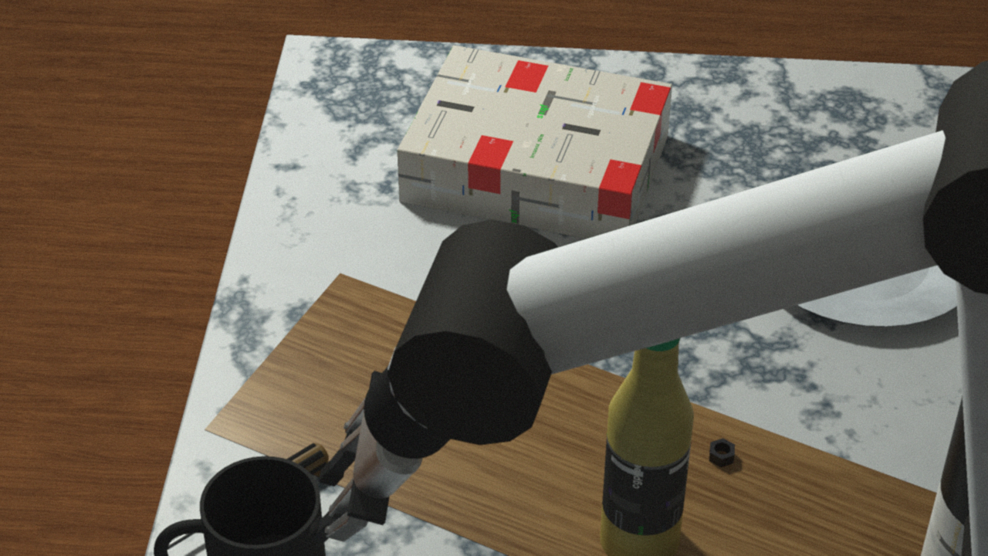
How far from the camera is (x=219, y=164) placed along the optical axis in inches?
118.33

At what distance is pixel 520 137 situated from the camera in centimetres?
163.6

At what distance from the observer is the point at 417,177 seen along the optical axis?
163.8 centimetres

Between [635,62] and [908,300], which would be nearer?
[908,300]

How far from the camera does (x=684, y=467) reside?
129.8 cm

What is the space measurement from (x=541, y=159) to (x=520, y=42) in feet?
5.50

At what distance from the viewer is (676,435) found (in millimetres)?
1264

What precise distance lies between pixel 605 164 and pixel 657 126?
7.7 cm

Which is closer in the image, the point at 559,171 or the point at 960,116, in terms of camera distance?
the point at 960,116

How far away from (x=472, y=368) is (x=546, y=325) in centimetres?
4.5

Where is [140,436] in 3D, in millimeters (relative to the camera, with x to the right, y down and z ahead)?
(-496, 222, 2563)

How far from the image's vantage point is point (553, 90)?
1.69 meters

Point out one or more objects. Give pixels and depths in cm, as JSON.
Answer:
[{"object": "box", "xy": [535, 144], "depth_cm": 162.9}]

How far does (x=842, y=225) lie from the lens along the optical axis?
912mm

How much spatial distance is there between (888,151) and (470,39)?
2.38 m

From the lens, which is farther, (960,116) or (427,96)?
(427,96)

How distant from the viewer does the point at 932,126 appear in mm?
1750

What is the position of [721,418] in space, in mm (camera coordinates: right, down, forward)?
(183, 113, 1469)
